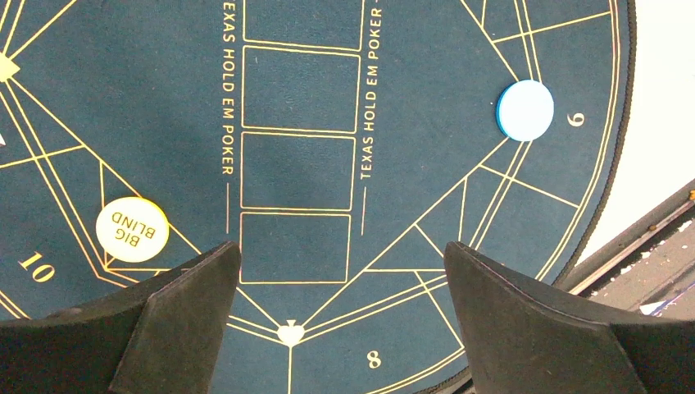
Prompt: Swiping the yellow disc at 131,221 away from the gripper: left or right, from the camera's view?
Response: left

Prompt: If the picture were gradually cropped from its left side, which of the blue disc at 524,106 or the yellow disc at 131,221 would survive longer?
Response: the blue disc

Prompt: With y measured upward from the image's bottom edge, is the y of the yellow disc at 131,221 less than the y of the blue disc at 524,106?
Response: yes

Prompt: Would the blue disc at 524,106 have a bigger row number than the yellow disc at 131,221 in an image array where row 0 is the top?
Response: no

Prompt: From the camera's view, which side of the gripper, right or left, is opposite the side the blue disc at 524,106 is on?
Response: left

